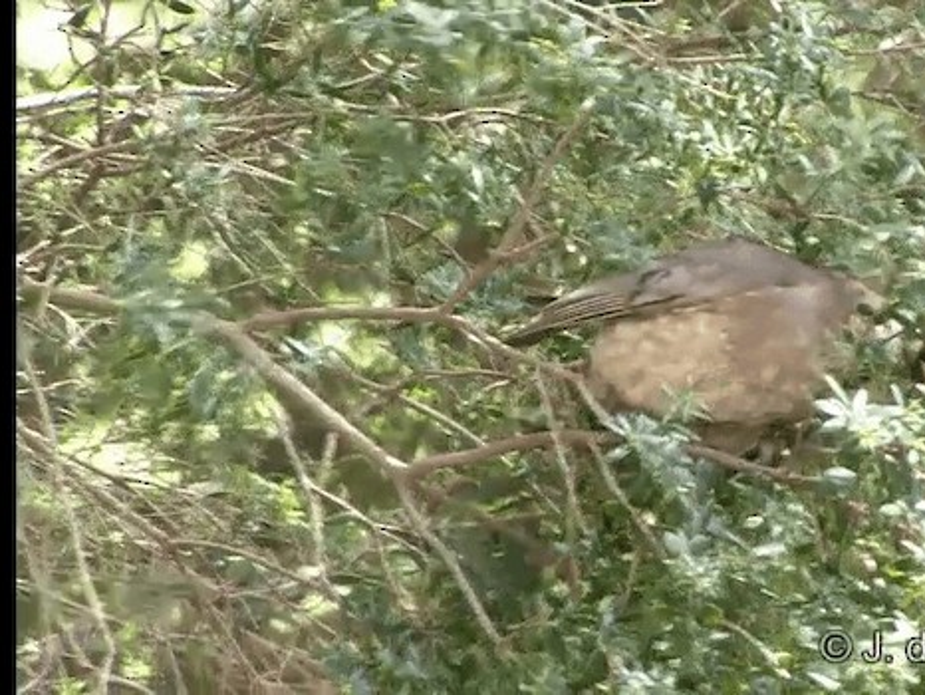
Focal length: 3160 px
In the real scene, the brown branch located at (584, 441) and the brown bird located at (711, 334) are separated by 0.08 m, point to point.
The camera depth at the brown bird is 1.50 m.
The range from the camera to the point at (292, 102) is 1.53 m.
The straight-line distance between the point at (737, 324) and the point at (292, 102) is 0.24 m.
A string stretched from the point at (822, 447) to the point at (165, 437) would measure 0.33 m.
